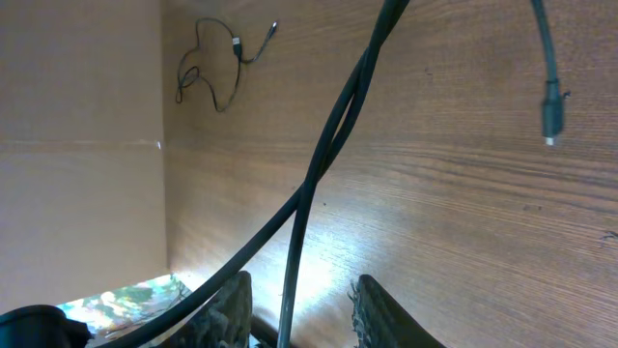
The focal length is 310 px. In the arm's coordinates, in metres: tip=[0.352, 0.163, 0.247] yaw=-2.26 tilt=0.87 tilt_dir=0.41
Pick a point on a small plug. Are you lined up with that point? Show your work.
Small plug: pixel (552, 102)
Where the gripper would land if lowered straight down: (522, 200)
Gap right in the picture ~ 0.018 m
Gap up in the picture ~ 0.081 m
Picture right, in the arm's axes = (cos(yaw), sin(yaw)) = (cos(-2.26), sin(-2.26)) = (-0.636, -0.772)
Picture up, in the arm's axes = (-sin(yaw), cos(yaw)) = (0.772, -0.636)
Move = gap right * picture right + gap up * picture up = 0.018 * (-0.636, -0.772) + 0.081 * (0.772, -0.636) = (0.051, -0.065) m
New position = tip + move = (0.352, 0.163) + (0.051, -0.065) = (0.403, 0.098) m
Length of the move = sqrt(0.051**2 + (-0.065)**2) = 0.083 m
Lined up (within 0.02 m)? 0.083 >= 0.02, so no
